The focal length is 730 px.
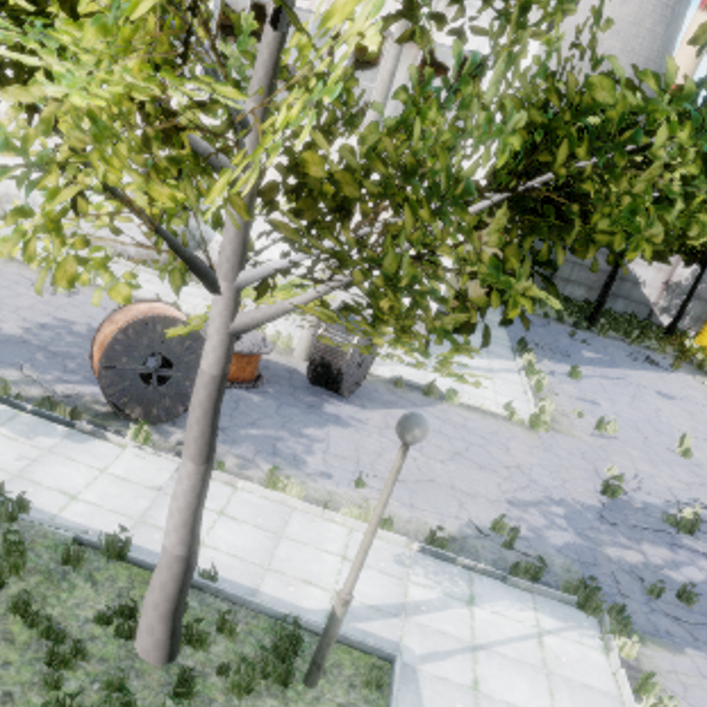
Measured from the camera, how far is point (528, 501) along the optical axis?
15275 mm

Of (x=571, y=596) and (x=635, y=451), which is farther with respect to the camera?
(x=635, y=451)

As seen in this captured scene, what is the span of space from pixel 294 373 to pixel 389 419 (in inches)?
109

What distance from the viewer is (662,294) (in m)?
45.6

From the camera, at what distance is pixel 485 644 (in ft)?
32.5

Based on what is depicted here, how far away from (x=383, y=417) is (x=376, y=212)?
36.3 feet

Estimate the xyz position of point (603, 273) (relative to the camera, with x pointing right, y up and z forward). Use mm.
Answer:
(13480, 3868, 45670)

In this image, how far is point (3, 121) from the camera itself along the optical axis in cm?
526

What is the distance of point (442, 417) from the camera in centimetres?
1872

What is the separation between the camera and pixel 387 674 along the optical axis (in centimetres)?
857

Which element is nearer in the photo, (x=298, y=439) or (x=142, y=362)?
(x=142, y=362)

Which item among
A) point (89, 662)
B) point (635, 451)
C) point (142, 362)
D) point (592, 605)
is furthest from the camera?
point (635, 451)

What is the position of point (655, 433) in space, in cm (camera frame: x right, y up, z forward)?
(867, -260, 2335)

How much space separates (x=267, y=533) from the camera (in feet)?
35.4

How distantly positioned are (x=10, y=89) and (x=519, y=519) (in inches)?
477

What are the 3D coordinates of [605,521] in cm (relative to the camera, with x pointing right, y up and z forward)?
(500, -353, 1552)

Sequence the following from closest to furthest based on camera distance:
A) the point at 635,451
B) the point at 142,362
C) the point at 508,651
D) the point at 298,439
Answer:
the point at 508,651, the point at 142,362, the point at 298,439, the point at 635,451

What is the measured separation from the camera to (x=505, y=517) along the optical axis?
1417cm

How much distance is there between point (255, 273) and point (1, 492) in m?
5.00

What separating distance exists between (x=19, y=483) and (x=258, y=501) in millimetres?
3807

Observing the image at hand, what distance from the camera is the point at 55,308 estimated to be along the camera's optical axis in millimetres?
17662

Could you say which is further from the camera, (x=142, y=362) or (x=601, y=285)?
(x=601, y=285)

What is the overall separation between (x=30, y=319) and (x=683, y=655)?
14.5 m
